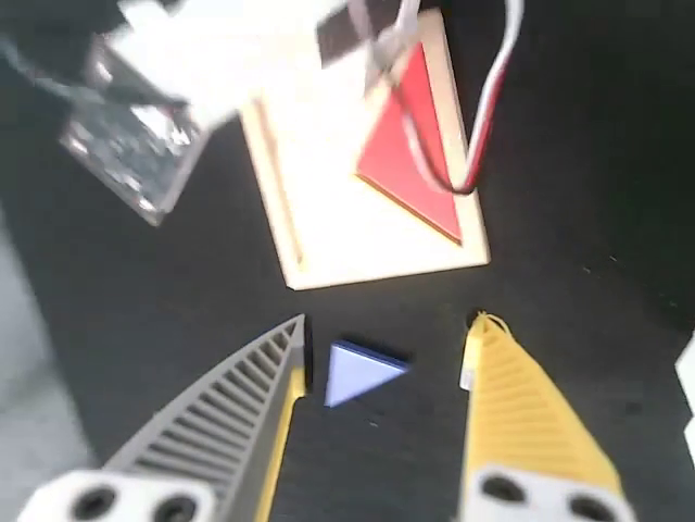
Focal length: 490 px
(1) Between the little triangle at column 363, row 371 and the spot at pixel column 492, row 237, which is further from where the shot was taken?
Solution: the little triangle at column 363, row 371
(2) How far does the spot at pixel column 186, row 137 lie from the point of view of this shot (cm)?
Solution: 32.5 cm
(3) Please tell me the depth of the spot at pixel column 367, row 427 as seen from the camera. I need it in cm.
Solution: 33.4 cm
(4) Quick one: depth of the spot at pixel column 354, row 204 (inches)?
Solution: 11.1 in
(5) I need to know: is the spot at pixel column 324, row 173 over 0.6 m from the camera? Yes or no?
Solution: no
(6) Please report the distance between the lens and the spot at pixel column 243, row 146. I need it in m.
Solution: 0.311 m
